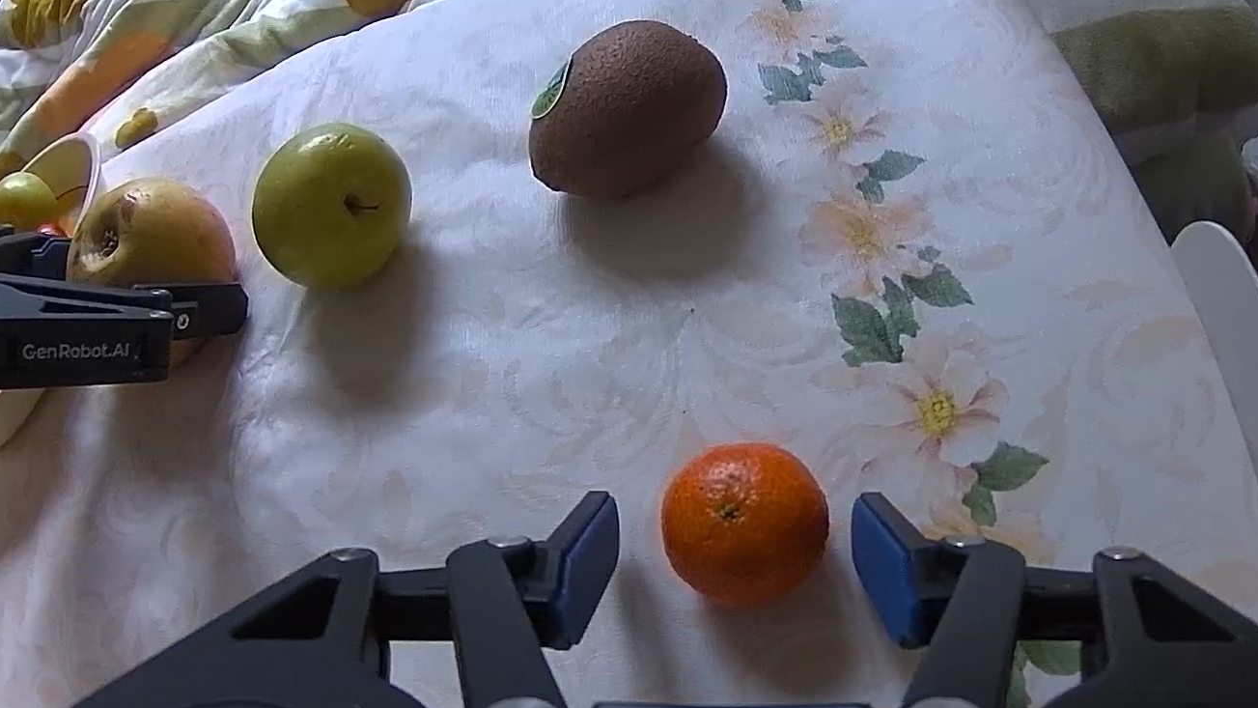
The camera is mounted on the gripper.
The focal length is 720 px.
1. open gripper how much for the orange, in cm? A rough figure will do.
The orange is approximately 3 cm in width.
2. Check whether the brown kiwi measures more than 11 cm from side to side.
No.
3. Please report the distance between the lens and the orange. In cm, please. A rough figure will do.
The depth of the orange is 14 cm.
